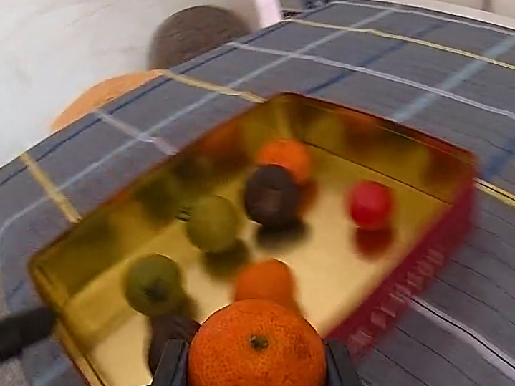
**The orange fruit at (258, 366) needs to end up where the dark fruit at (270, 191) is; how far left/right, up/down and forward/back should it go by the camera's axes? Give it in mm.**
right: 10 millimetres, up: 60 millimetres, forward: 181 millimetres

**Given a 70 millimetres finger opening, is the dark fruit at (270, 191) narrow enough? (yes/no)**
yes

